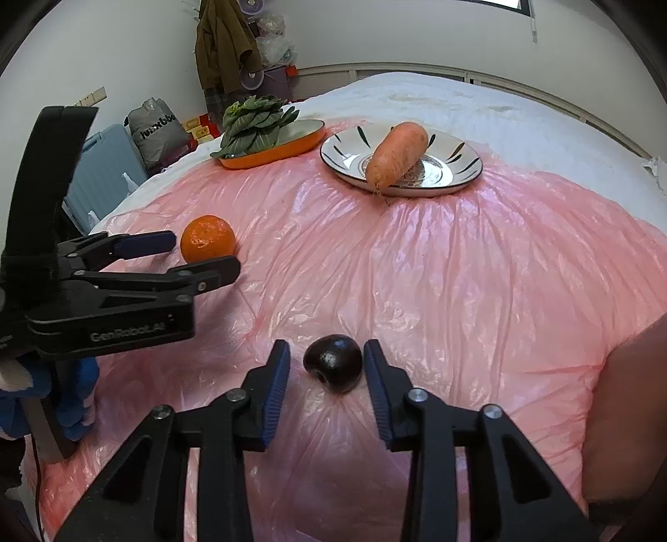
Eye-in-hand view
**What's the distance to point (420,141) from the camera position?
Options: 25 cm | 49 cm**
25 cm

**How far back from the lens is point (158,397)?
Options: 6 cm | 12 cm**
12 cm

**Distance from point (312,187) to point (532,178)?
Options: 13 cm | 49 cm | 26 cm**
26 cm

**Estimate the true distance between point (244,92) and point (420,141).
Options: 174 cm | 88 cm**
174 cm

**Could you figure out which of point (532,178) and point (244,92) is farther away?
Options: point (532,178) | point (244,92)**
point (244,92)

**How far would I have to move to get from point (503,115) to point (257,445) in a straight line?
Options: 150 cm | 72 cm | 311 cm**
72 cm

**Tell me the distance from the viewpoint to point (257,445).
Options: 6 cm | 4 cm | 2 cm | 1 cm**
6 cm

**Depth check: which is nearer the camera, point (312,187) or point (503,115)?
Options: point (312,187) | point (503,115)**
point (312,187)

